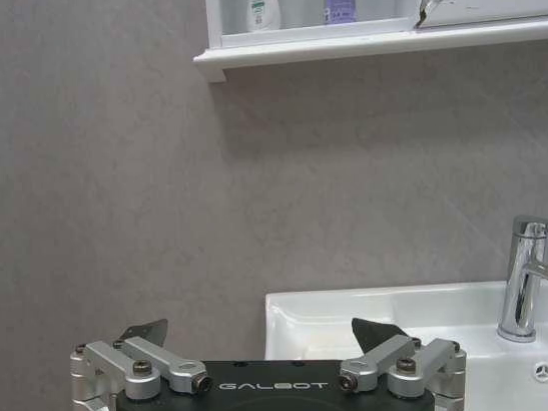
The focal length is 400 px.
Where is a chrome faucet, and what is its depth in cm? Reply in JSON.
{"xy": [527, 283], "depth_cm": 58.6}
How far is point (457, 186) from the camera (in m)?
0.650
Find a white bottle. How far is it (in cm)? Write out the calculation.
Position in the image: (262, 9)
Edge pixels: (247, 11), (280, 11)
Size in the image = 280 - 247 = 33 px
Real size: about 4.4 cm
Depth = focal length * real size / size in the image = 400 * 4.4 / 33 = 53.3 cm
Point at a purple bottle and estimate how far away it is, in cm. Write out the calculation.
Position in the image: (341, 5)
Edge pixels: (325, 7), (355, 7)
Size in the image = 355 - 325 = 30 px
Real size: about 4.1 cm
Depth = focal length * real size / size in the image = 400 * 4.1 / 30 = 54.7 cm
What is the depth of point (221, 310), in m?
0.722
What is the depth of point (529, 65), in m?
0.606
